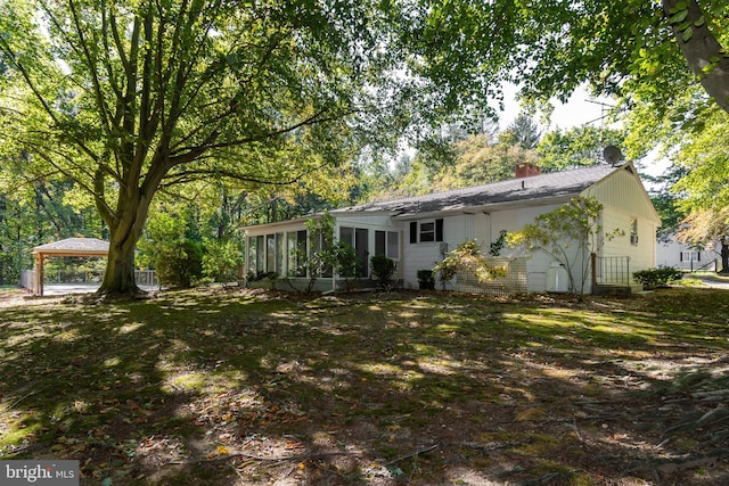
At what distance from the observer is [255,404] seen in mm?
3484

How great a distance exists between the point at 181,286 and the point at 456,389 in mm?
18223

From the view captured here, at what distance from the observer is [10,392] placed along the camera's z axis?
3992mm

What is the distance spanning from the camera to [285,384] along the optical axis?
4043 millimetres

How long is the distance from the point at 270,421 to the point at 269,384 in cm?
95

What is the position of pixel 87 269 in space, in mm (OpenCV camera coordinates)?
(-21228, 2005, 28766)

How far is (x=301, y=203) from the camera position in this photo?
1341 inches

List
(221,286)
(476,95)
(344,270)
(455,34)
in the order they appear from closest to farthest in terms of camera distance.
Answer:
1. (455,34)
2. (476,95)
3. (344,270)
4. (221,286)

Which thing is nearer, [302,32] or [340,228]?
[302,32]

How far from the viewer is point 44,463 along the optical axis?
2.54 meters

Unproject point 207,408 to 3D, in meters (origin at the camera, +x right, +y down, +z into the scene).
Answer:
(-1.44, 1.52, 3.45)

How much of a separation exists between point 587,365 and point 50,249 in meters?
22.1

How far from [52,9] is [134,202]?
18.7 ft

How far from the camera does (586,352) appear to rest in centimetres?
504

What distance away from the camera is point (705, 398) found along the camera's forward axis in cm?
290

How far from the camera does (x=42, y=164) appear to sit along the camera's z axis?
47.0 ft

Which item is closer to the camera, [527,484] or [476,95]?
[527,484]

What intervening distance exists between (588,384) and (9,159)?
18.6 meters

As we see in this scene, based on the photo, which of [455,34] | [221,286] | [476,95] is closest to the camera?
[455,34]

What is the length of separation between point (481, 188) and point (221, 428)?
1667cm

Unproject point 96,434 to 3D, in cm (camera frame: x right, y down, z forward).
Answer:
(-212, 151, 297)

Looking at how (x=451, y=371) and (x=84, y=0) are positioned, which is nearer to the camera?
(x=451, y=371)

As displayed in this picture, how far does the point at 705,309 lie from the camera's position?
29.2 ft
